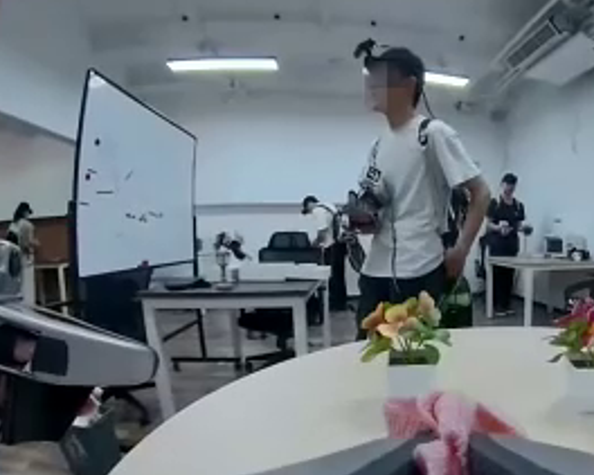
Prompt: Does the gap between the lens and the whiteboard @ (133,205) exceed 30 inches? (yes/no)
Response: yes

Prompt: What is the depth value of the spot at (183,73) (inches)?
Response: 206.4 inches

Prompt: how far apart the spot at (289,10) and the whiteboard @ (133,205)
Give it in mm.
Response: 3108 millimetres

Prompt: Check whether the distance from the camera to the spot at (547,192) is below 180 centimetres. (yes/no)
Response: no

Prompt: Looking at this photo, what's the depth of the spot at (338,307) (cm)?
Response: 404.8 centimetres

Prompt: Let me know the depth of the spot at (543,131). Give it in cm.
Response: 377.2 centimetres

